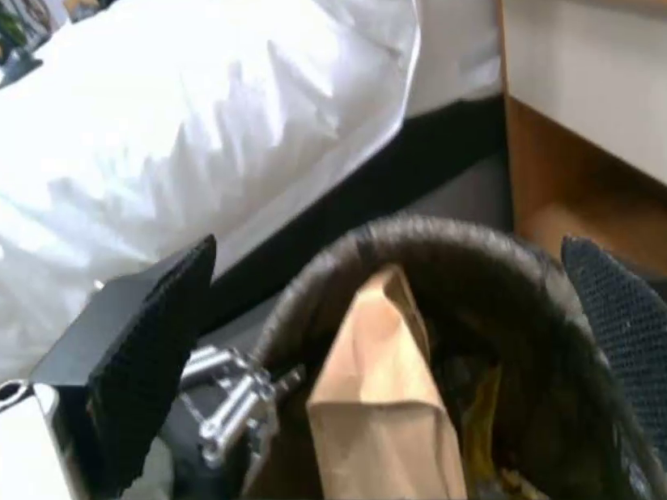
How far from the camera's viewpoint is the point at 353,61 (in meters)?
0.50

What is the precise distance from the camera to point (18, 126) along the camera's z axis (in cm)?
53.8

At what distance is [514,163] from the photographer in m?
0.67

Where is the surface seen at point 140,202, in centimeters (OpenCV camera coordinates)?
(-26.4, -4.9, 54.9)

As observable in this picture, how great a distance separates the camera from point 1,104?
56.9 cm

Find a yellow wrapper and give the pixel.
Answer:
(482, 404)

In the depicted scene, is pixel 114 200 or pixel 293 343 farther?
pixel 114 200

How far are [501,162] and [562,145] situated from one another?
10.5 centimetres

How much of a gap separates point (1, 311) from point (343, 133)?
21.48 inches

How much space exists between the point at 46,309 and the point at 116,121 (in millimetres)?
256

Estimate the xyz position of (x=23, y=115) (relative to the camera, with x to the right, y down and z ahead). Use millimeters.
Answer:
(-413, -135, 539)

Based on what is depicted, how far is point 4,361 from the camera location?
660 millimetres

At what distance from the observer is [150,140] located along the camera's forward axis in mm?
527

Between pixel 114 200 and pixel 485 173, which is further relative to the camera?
pixel 485 173

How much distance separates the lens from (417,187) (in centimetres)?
67.5

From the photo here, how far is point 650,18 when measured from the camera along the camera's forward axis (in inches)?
13.68

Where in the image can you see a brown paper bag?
(385, 413)

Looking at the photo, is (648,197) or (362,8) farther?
(648,197)

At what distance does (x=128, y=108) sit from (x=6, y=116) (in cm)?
17.8
